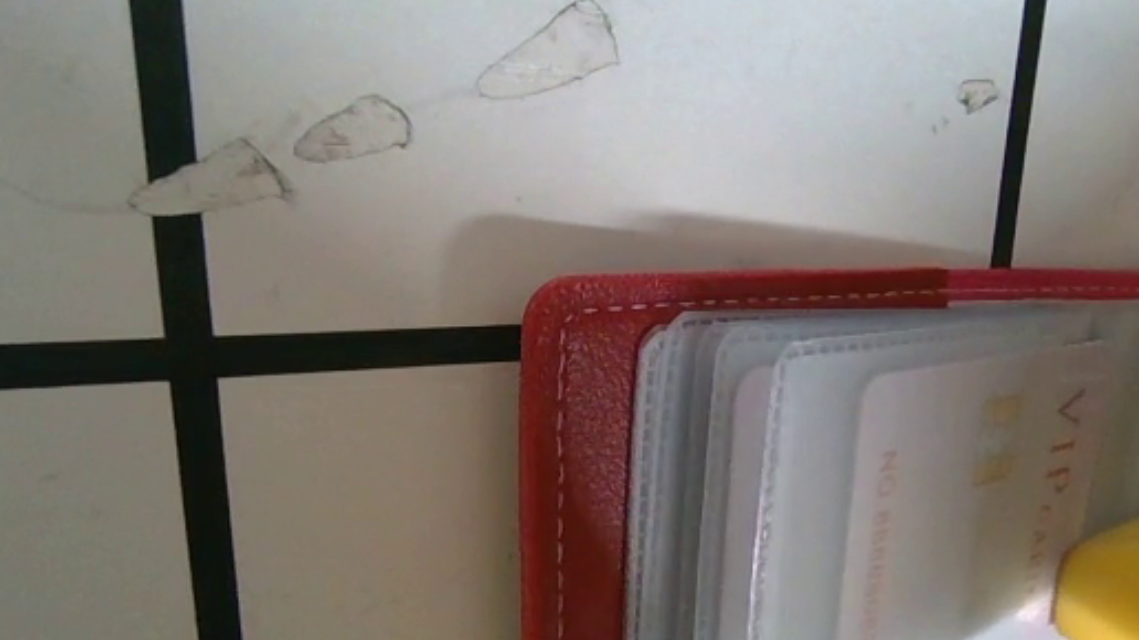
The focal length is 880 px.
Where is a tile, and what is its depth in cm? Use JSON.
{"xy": [371, 475], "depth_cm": 9.0}
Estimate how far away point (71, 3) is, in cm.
7.0
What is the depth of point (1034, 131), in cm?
11.9
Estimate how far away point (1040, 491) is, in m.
0.123
